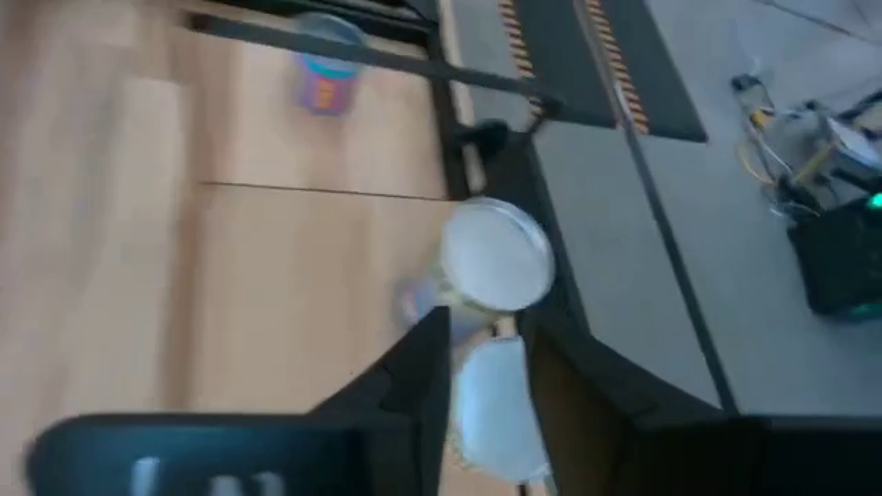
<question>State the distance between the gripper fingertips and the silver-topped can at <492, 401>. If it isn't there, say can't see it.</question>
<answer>4.9 inches</answer>
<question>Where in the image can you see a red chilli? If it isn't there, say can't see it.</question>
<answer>can't see it</answer>
